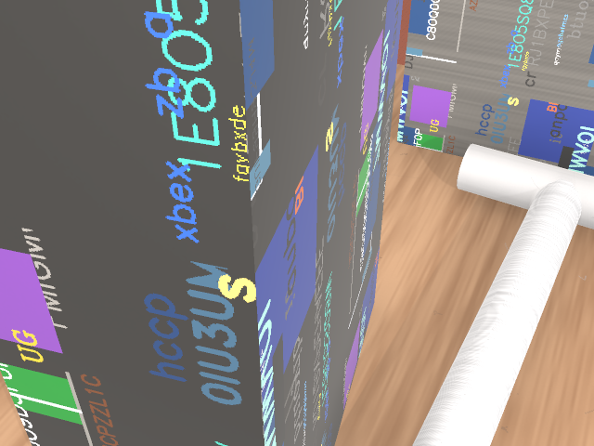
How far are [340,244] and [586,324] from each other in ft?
0.586

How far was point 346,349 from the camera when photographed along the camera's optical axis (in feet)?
0.830

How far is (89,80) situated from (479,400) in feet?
0.672

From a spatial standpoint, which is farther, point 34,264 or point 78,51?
point 34,264

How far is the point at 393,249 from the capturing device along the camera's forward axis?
1.182 ft

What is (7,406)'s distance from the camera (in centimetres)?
28.4

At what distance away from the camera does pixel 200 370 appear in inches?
5.21

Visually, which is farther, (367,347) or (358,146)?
(367,347)

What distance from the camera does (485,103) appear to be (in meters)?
0.400

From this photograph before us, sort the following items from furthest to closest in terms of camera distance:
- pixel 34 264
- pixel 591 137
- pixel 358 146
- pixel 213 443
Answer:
1. pixel 591 137
2. pixel 358 146
3. pixel 213 443
4. pixel 34 264

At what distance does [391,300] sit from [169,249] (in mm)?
230

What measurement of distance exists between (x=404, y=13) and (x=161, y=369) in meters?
2.984

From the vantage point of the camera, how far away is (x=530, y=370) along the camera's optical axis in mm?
298

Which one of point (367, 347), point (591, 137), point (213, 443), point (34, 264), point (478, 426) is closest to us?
point (34, 264)

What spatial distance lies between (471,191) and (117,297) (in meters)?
0.299

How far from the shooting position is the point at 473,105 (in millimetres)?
404

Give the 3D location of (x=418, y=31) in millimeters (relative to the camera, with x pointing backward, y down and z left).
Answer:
(-391, -109, -69)

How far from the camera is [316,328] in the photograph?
18.0 cm

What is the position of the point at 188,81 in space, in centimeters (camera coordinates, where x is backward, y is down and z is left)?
(-9.3, -1.9, 1.5)

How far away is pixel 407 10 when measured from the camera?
295.7 centimetres

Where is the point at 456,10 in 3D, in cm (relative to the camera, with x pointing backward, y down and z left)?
(-37.6, -11.6, -8.7)

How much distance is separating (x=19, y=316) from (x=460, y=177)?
0.958 feet
